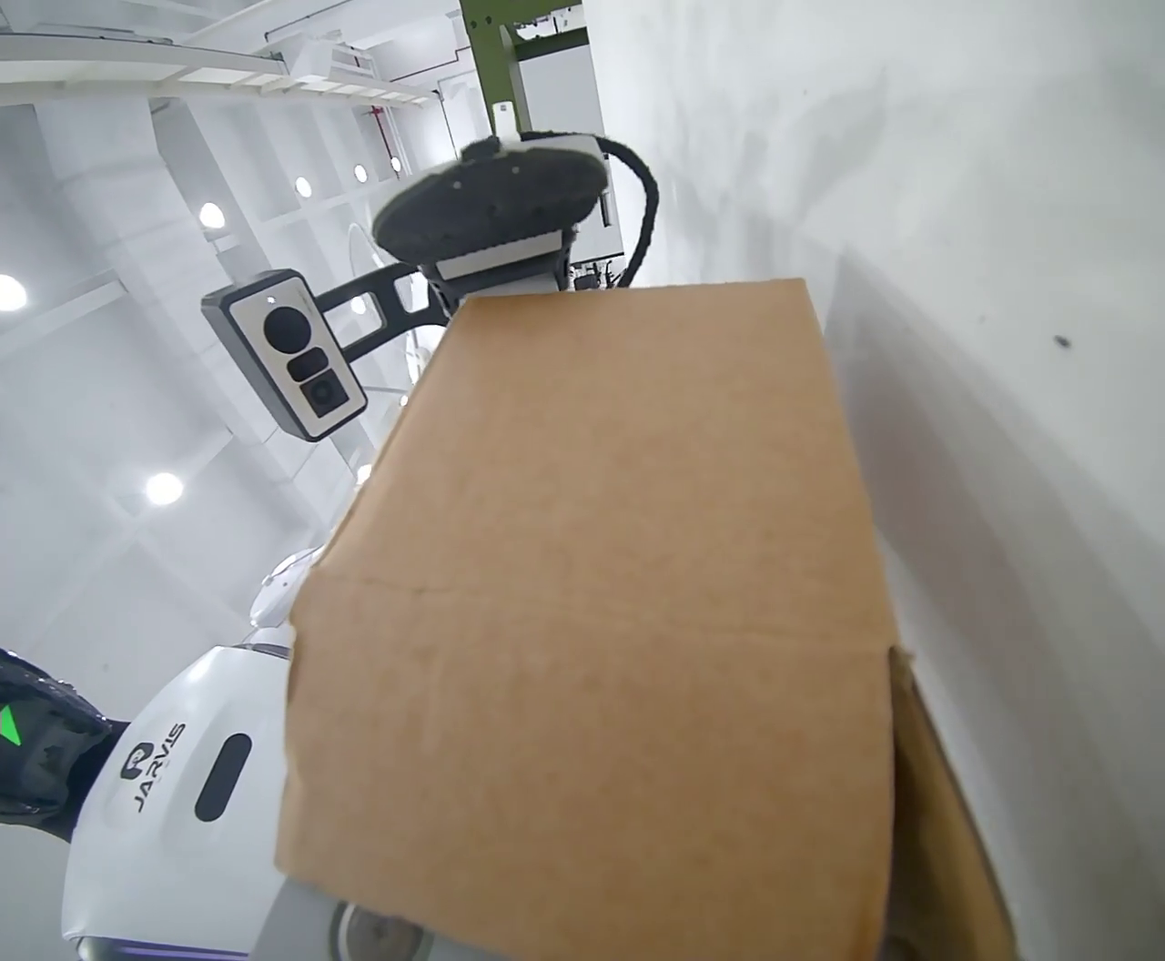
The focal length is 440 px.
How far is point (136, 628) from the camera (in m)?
3.275
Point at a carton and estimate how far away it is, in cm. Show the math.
Location: (592, 591)
Edges: (290, 620), (893, 620)
Size in the image = 893 − 290 = 603 px
Actual size ≈ 7.9 cm
Depth = focal length × actual size ÷ size in the image = 440 × 7.9 ÷ 603 = 5.8 cm
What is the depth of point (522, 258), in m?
0.139
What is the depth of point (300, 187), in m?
5.141
